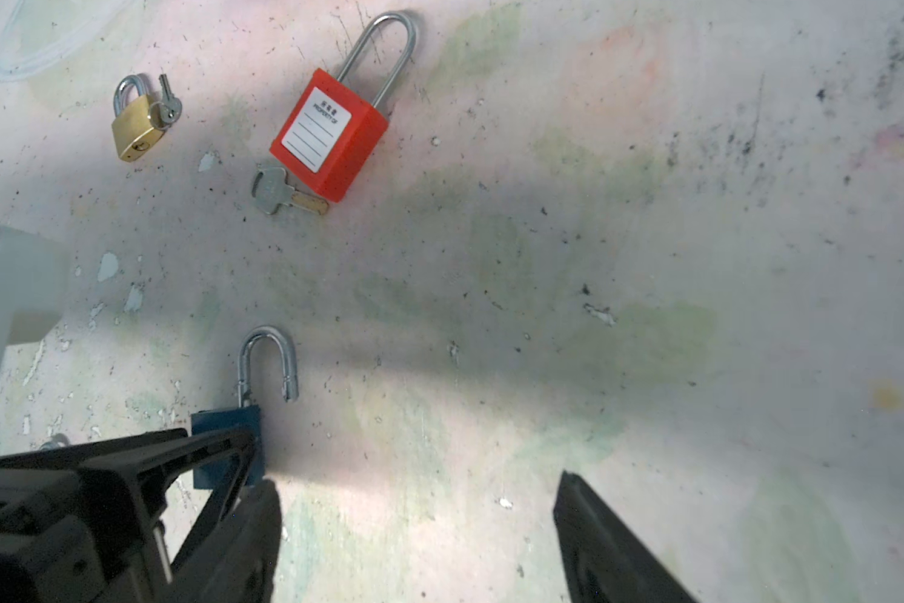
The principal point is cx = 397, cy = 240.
vector from the fingertips to the silver-headed key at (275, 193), camera axes (x right, y down, z forward), in centimetres? (-7.3, -8.6, 12.8)
